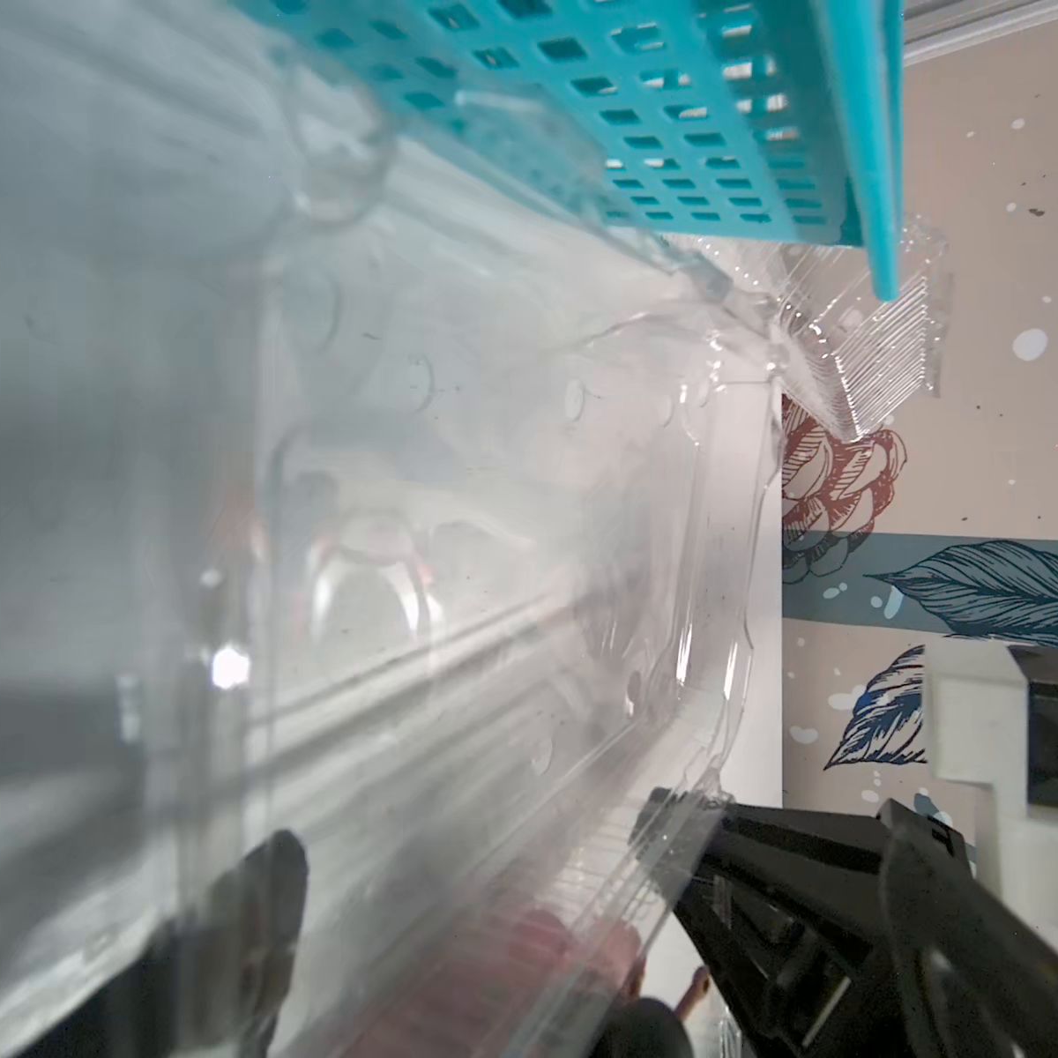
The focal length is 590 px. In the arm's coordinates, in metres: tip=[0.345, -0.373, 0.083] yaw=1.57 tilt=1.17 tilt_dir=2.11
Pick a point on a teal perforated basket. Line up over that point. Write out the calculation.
Teal perforated basket: at (673, 115)
Where the gripper would land: (312, 779)
Offset right in the picture ≈ 0.018 m
Offset up in the picture ≈ 0.120 m
Picture right, in the arm's axes = (cos(yaw), sin(yaw)) = (cos(1.57), sin(1.57)) = (0.001, 1.000)
Picture up, in the arm's axes = (-sin(yaw), cos(yaw)) = (-1.000, 0.001)
Move = offset right × picture right + offset up × picture up = 0.018 × (0.001, 1.000) + 0.120 × (-1.000, 0.001) = (-0.120, 0.018) m
Goal = tip + move = (0.345, -0.373) + (-0.120, 0.018) = (0.225, -0.355) m
Distance to move = √((-0.120)² + 0.018²) = 0.121 m
Lined up before the move (within 0.02 m)? 0.121 ≥ 0.02, so no
